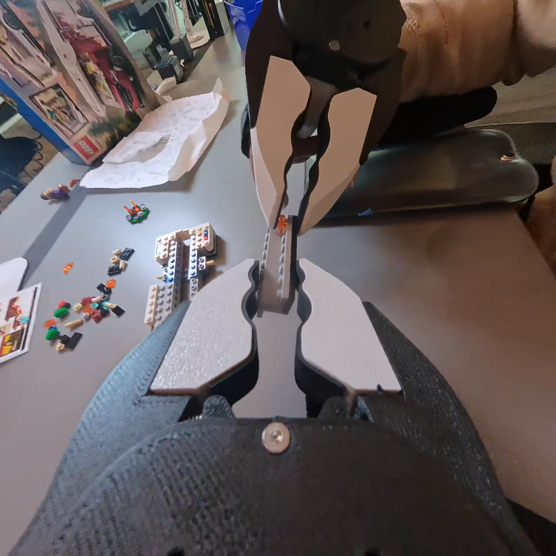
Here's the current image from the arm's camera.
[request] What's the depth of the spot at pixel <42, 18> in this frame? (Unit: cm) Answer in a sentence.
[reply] From where the picture was taken, the spot at pixel <42, 18> is about 35.5 cm away.
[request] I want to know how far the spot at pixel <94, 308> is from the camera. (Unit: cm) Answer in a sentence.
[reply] From the viewpoint of this photo, the spot at pixel <94, 308> is 25.7 cm away.
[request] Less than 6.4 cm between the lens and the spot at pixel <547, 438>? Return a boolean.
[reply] false
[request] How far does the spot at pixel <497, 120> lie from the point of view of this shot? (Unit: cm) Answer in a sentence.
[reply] The z-distance from the camera to the spot at pixel <497, 120> is 131.7 cm.
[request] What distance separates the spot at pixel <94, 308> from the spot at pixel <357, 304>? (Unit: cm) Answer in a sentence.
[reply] The estimated distance from the spot at pixel <357, 304> to the spot at pixel <94, 308> is 28.7 cm.
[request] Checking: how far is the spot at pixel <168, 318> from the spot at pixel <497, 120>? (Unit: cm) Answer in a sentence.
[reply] Going straight from the spot at pixel <168, 318> to the spot at pixel <497, 120> covers 199.4 cm.
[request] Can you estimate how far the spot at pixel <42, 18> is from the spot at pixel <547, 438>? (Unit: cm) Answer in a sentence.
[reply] The estimated distance from the spot at pixel <42, 18> to the spot at pixel <547, 438> is 74.0 cm.
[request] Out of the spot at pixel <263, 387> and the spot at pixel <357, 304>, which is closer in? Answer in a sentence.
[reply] Between the spot at pixel <263, 387> and the spot at pixel <357, 304>, the lens is nearest to the spot at pixel <357, 304>.
